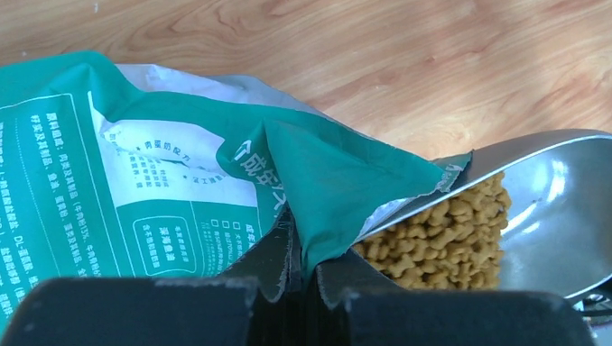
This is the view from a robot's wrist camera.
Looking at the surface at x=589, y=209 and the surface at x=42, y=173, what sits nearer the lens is the surface at x=589, y=209.
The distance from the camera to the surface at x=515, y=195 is 7.0 inches.
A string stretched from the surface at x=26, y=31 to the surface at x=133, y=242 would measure 8.4 inches.
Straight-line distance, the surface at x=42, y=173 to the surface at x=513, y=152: 8.7 inches.
